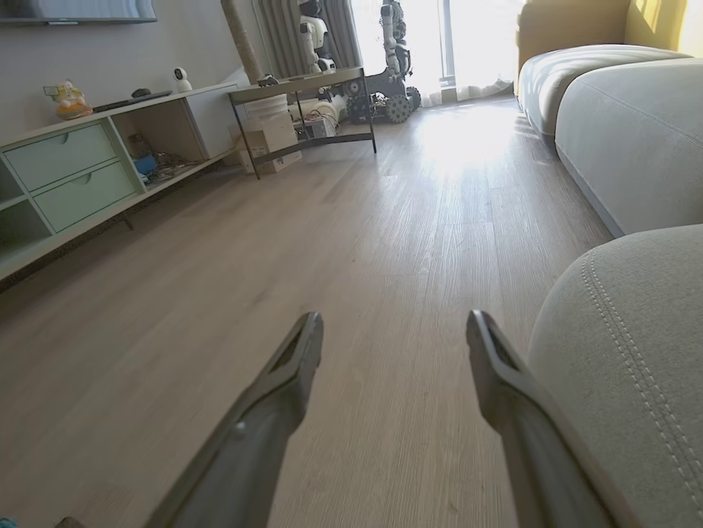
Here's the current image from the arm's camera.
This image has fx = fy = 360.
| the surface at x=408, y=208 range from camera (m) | 1.31 |
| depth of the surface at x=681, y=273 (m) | 0.24 |
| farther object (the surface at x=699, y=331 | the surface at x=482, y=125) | surface at x=482, y=125 |
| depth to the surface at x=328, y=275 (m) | 1.03 |
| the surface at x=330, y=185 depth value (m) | 1.74 |
